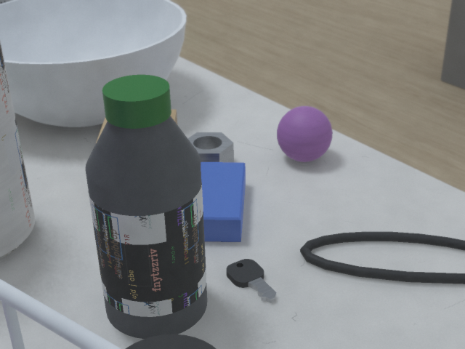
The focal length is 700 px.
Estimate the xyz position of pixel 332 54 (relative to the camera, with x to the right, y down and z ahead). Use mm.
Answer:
(346, -414, 2424)

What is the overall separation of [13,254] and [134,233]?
0.429ft

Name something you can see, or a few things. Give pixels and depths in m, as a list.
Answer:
- block (223,200): 0.431 m
- bottle (147,212): 0.315 m

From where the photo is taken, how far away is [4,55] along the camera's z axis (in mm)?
604

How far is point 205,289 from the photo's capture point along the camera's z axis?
0.366 m

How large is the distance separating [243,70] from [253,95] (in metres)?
1.727

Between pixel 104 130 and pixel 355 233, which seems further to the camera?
pixel 355 233

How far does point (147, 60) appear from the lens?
51.2 cm

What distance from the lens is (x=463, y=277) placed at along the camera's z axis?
0.382 meters

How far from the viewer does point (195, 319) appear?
361 millimetres

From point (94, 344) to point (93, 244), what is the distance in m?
0.222

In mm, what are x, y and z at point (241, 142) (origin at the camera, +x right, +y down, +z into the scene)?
(7, -25, 535)

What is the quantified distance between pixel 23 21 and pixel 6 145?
0.880 feet

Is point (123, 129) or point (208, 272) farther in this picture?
point (208, 272)

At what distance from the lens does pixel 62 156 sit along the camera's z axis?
52.1 centimetres

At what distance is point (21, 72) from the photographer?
19.19 inches

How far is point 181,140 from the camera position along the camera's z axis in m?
0.322

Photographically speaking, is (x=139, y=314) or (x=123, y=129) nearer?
(x=123, y=129)
